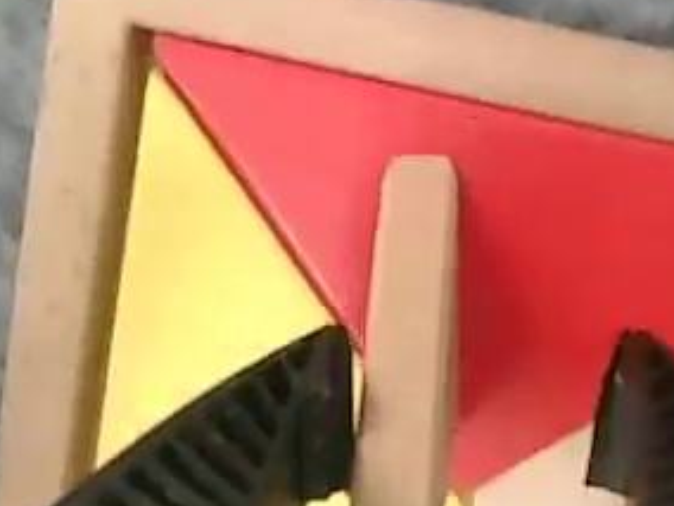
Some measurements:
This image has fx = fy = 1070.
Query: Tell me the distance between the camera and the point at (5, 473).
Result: 150 millimetres.
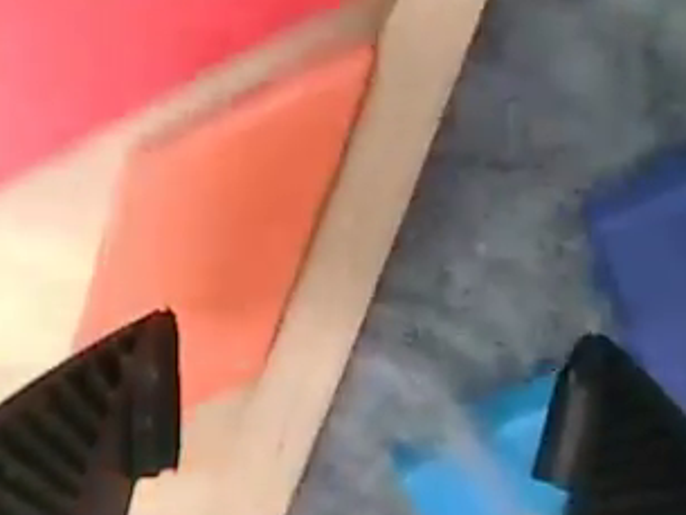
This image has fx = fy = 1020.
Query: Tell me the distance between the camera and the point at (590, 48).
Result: 134 millimetres.
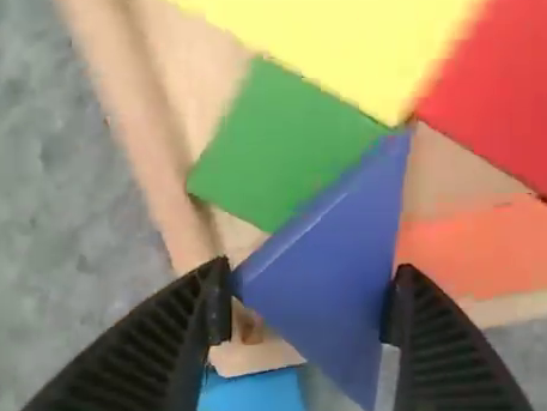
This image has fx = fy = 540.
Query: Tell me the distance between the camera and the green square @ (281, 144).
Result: 124 millimetres.
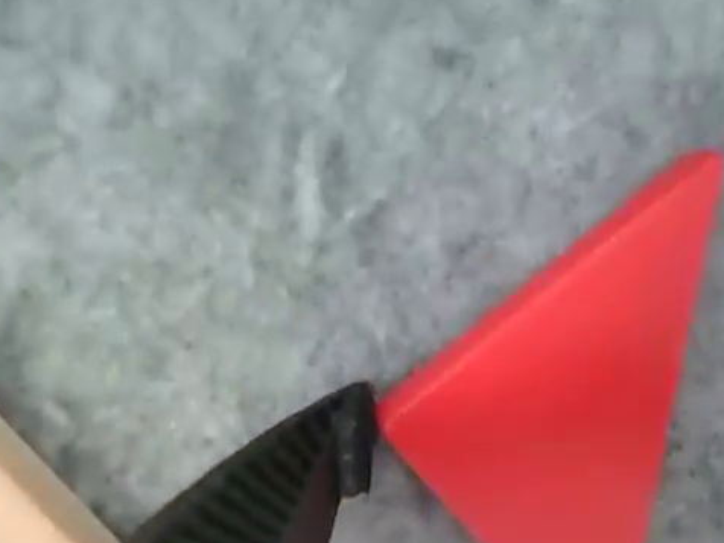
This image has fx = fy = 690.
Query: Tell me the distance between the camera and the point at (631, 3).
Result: 105 millimetres.
